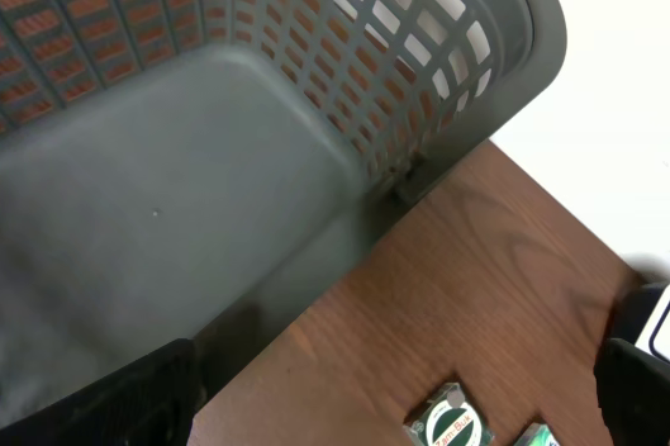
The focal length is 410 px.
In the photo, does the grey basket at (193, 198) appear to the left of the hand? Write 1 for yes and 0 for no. 1
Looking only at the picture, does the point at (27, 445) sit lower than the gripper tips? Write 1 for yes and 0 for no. 1
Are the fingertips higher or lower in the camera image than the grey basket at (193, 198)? lower
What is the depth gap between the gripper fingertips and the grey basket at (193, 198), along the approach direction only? about 26.1 centimetres
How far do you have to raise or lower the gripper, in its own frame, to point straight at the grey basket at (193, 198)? down: 7.0 centimetres
